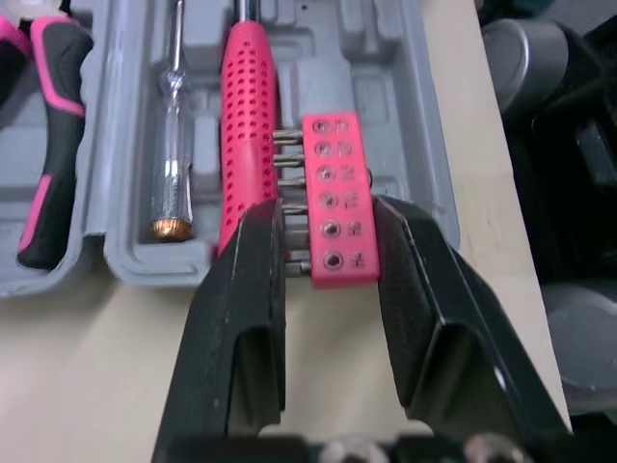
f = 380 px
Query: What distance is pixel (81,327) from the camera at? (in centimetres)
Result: 13.5
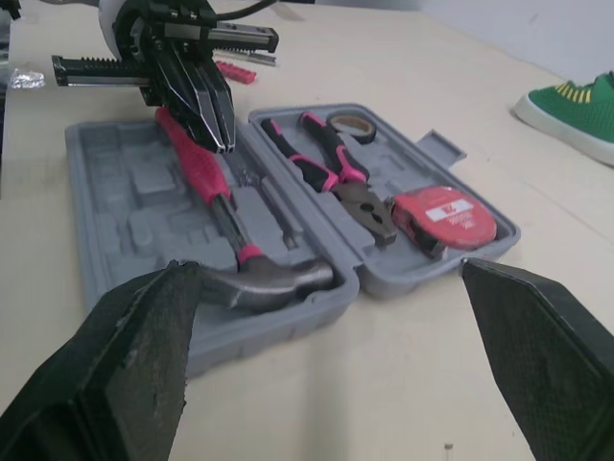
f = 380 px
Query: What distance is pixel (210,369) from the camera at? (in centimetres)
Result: 16.4
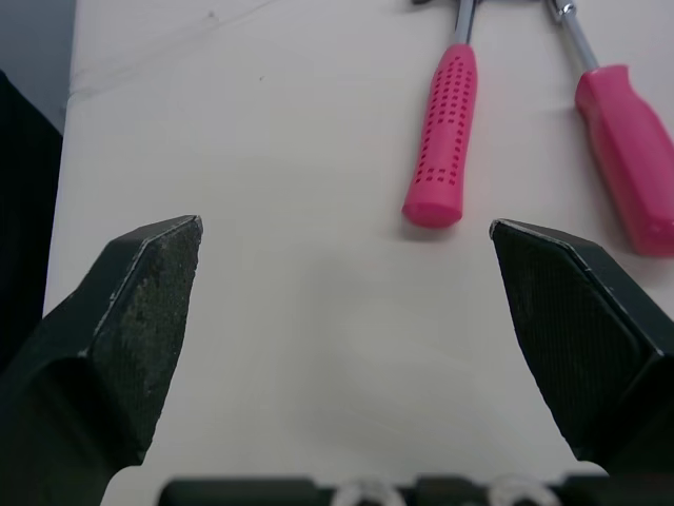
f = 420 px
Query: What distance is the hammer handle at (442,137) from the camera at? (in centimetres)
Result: 18.3
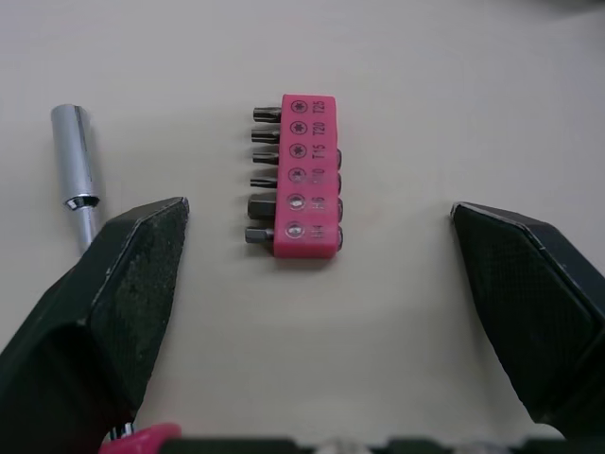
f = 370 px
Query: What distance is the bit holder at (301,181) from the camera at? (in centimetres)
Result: 9.9
